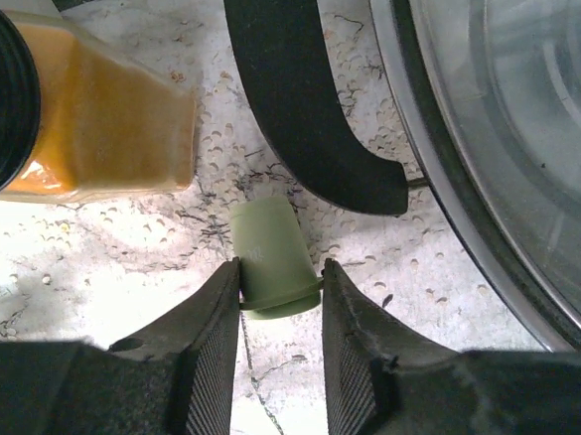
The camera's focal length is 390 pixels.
What is the distance between the surface at (445,320) and the surface at (302,111), measured point to point?
A. 13.0 centimetres
B. 4.2 centimetres
C. 7.4 centimetres
Answer:
A
How far from the surface at (187,141) is the surface at (451,267)?
A. 12.1 centimetres
B. 6.0 centimetres
C. 3.0 centimetres
D. 24.4 centimetres
Answer:
A
the depth at the surface at (302,111)?
A. 39.4 centimetres
B. 7.8 centimetres
C. 13.4 centimetres
D. 23.0 centimetres
Answer:
B
